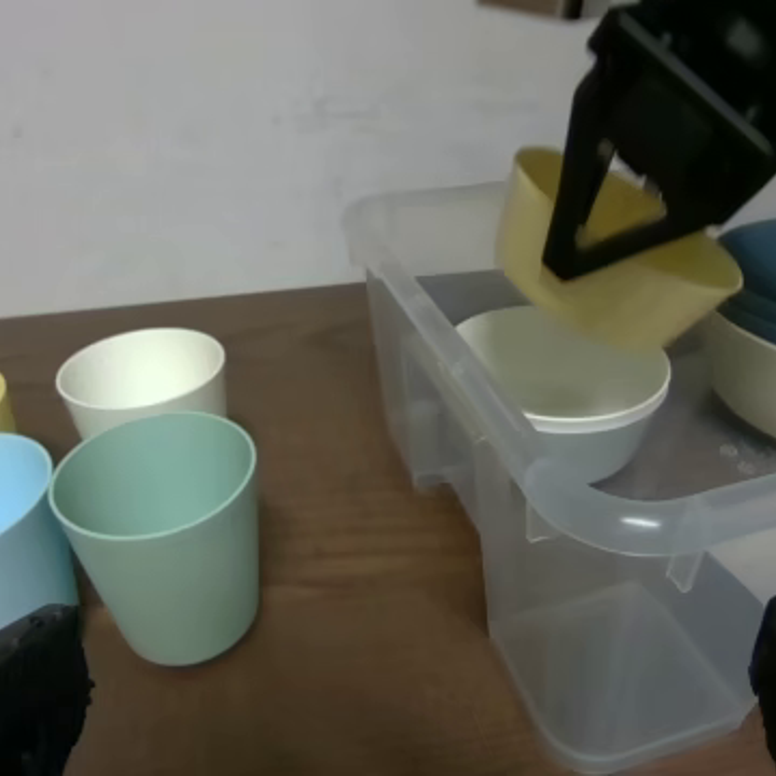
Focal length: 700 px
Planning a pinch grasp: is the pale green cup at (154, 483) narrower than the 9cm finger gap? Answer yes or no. yes
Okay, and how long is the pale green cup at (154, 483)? 10.1cm
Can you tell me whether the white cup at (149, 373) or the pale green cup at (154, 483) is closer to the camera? the pale green cup
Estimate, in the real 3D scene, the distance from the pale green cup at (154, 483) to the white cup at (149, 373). 8.0cm
